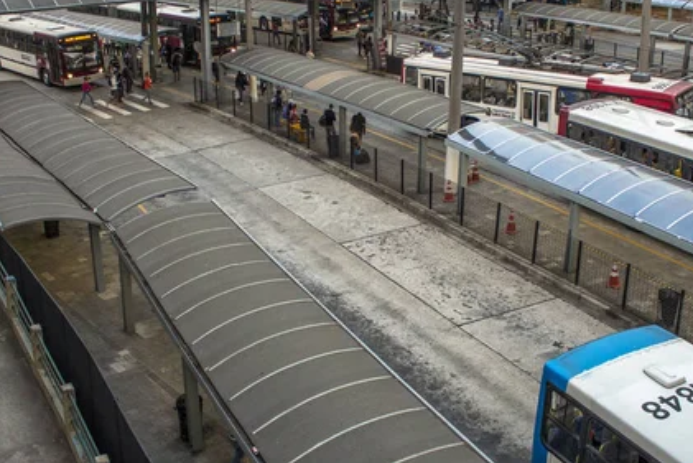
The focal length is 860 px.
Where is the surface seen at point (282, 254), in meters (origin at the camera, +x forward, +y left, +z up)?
(22.21, 1.66, -0.59)

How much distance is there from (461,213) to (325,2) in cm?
3241

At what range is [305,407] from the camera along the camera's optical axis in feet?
35.1

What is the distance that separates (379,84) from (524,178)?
29.9ft

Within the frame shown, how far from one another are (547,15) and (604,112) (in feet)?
76.2

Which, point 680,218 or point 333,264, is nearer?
point 680,218

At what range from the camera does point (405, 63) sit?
113 ft

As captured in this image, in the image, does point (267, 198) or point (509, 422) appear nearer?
point (509, 422)

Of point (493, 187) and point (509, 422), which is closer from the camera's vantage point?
point (509, 422)

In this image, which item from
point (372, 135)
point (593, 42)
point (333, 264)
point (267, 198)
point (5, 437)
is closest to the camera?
point (5, 437)

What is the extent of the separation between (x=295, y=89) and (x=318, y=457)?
2222cm

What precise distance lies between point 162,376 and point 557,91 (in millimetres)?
18302

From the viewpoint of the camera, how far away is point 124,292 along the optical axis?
1757 centimetres

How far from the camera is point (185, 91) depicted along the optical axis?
1581 inches

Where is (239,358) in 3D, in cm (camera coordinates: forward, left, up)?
(1194, 148, -175)

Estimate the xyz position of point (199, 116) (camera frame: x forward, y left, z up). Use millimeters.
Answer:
(35891, 6159, 4849)

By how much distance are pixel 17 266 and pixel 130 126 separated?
20.6 meters

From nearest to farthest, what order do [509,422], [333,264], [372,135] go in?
1. [509,422]
2. [333,264]
3. [372,135]

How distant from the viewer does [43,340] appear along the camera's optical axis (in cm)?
1376

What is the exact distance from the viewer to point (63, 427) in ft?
39.3

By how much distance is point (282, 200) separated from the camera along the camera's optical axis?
26177 millimetres

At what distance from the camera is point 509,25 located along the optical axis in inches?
1868

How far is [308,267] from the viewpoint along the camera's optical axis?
2148cm
